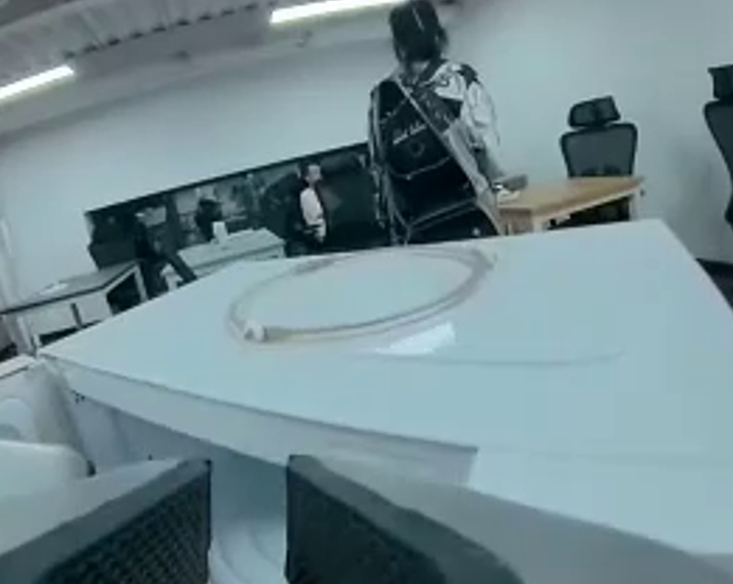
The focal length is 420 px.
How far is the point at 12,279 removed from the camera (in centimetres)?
353.9

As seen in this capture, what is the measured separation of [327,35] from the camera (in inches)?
146.85

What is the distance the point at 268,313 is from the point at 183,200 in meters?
4.266

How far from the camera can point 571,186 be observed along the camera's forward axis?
228.1cm

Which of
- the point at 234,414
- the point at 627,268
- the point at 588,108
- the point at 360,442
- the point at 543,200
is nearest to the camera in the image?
the point at 360,442

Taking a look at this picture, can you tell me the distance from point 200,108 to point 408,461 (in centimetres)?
444.0

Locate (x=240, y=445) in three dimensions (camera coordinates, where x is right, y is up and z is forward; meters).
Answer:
(-0.057, -0.074, 0.190)

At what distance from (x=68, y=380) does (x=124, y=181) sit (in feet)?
14.009

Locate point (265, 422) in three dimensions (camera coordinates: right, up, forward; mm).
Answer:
(-41, -56, 173)

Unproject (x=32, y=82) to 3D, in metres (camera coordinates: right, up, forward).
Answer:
(-2.526, 1.640, 2.370)

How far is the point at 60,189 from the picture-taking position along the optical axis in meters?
3.543

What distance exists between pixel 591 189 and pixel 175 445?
7.434 ft

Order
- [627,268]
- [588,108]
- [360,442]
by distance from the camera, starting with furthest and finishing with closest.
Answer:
[588,108]
[627,268]
[360,442]

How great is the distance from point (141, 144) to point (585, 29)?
13.237 feet

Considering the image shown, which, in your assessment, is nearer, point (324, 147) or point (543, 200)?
point (543, 200)

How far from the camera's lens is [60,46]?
2838 millimetres

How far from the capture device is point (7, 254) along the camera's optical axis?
345.8 cm

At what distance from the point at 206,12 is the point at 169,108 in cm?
103.3

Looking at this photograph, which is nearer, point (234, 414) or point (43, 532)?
point (43, 532)

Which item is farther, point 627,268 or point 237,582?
point 237,582

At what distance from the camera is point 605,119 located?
2.502 m

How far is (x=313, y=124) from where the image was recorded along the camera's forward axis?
13.717ft

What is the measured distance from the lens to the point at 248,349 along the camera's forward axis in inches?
8.90
